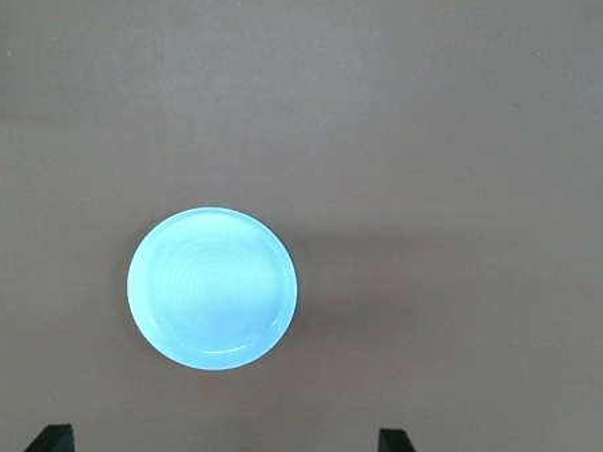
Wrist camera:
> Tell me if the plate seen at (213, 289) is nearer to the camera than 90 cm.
yes
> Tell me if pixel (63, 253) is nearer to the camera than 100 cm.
yes
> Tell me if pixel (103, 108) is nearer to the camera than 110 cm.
yes
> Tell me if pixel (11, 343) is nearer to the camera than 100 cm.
yes
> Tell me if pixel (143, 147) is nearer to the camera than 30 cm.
no
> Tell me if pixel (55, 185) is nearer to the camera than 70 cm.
yes
